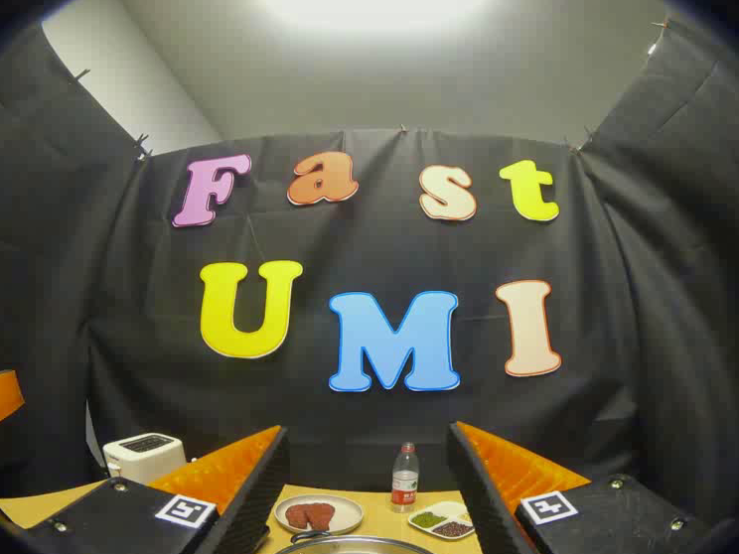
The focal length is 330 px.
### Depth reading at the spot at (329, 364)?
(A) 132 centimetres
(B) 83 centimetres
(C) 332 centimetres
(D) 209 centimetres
(B)

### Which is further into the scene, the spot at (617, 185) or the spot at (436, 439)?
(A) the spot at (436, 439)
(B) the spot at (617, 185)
(B)

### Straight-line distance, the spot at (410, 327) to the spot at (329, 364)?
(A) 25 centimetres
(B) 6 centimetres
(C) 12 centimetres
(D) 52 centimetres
(A)

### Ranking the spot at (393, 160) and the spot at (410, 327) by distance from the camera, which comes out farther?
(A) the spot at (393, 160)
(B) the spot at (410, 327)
(A)

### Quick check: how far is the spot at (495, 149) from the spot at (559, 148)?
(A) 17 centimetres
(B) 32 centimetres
(B)

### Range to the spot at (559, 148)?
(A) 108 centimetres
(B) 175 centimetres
(A)

